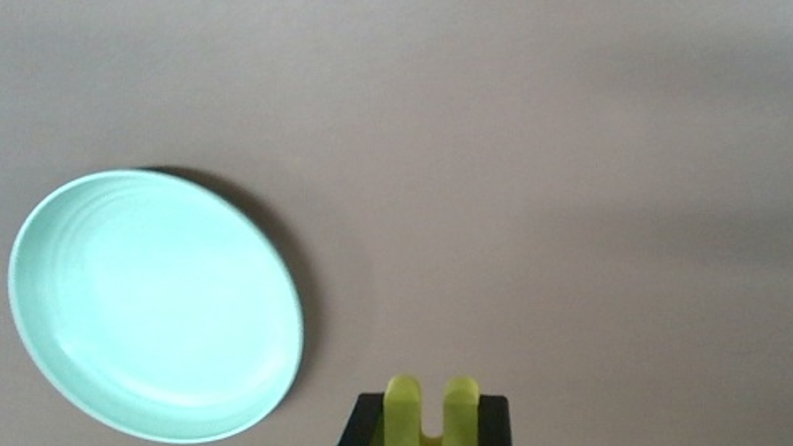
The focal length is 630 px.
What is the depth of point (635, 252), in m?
0.40
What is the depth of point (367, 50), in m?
0.37
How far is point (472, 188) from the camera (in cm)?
39.4
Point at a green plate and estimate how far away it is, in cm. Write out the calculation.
Pixel: (152, 306)
Edge pixels: (46, 197), (266, 416)
Size in the image = sqrt((266 - 46)^2 + (416 - 197)^2) = 310 px
Actual size ≈ 19.9 cm
Depth = focal length * actual size / size in the image = 630 * 19.9 / 310 = 40.4 cm
